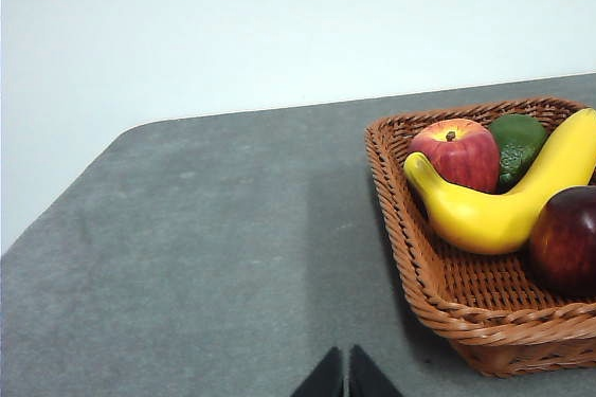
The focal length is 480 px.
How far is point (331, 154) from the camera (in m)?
0.543
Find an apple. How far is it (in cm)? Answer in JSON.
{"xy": [462, 149], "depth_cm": 33.6}
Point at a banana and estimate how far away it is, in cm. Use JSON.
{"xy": [485, 223], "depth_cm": 29.8}
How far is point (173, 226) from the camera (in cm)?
43.2
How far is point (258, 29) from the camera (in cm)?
64.4
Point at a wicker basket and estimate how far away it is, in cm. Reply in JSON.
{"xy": [509, 326], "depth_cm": 20.5}
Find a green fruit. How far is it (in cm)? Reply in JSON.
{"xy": [519, 133], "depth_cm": 38.2}
